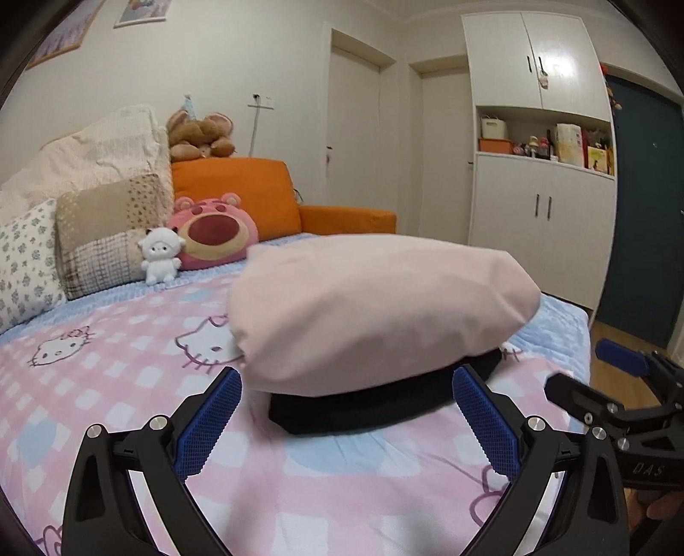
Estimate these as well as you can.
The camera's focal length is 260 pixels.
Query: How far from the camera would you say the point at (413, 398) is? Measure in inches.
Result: 8.6 in
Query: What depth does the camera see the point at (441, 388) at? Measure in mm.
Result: 229 mm
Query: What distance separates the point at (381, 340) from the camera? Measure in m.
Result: 0.189 m
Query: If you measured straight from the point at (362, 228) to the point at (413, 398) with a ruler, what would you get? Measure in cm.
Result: 79.3 cm
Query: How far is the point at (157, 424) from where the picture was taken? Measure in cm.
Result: 6.0 cm
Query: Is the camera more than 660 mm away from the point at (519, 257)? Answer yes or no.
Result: yes
